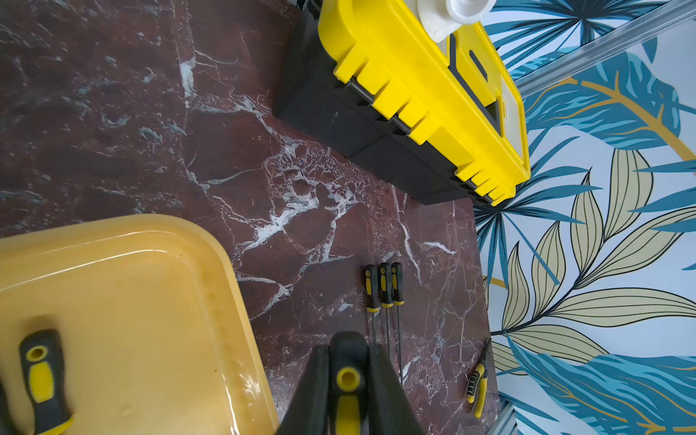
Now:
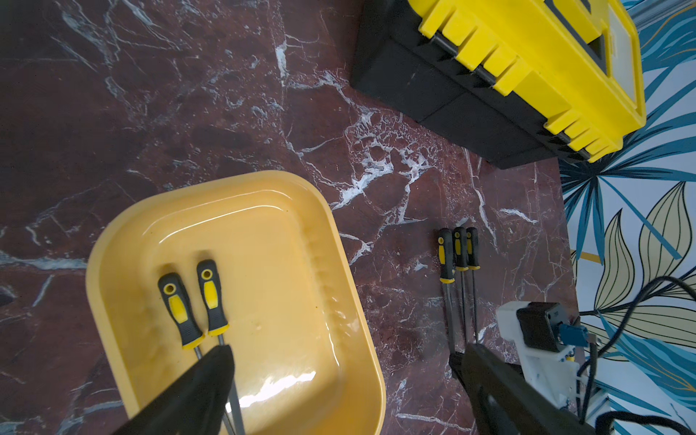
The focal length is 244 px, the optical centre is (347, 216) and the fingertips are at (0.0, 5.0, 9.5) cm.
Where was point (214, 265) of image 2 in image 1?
[56, 337]
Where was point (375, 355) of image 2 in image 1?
[276, 425]
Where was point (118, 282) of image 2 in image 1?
out of view
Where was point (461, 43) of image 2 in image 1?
[376, 92]
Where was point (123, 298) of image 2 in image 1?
out of view
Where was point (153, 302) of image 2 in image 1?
out of view
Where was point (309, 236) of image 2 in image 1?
[208, 286]
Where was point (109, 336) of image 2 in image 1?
out of view
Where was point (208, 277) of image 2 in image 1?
[38, 358]
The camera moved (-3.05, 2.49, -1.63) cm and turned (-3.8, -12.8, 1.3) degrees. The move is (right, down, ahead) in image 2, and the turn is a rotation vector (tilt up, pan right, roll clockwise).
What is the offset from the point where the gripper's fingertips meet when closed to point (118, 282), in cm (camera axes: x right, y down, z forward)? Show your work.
Match in image 1: out of view, so can't triangulate
Estimated depth ~ 16.3 cm
Right of the camera ~ -15.4 cm
Down from the camera ~ 4.1 cm
Offset = (right, down, depth) - fingertips = (-15.4, 4.1, 16.3) - (0.0, 5.0, 9.5) = (-15.4, -0.9, 6.8) cm
Between the fingers? no
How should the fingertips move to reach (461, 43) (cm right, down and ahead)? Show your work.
Match in image 1: (376, 92)
Lens distortion: small
With the camera's turn undone = (376, 92) rotated by (3.8, 12.8, -1.3) degrees = (433, 62)
Disparity in x = 433 - 461 = -28 px
Pixels from centre = 433 - 347 = 86 px
Depth = (focal length * move right - pixels from centre * move ahead) / disparity = (244 * (-3.05) - 86 * (-1.63)) / (-28) = (-744.2 - (-140.18)) / (-28) = -604.02 / (-28) = 21.6 cm
Right of the camera ~ 10.1 cm
Down from the camera ~ -14.4 cm
Offset = (right, down, depth) - fingertips = (10.1, -14.4, 21.6) - (0.0, 5.0, 9.5) = (10.1, -19.4, 12.1) cm
Between the fingers? no
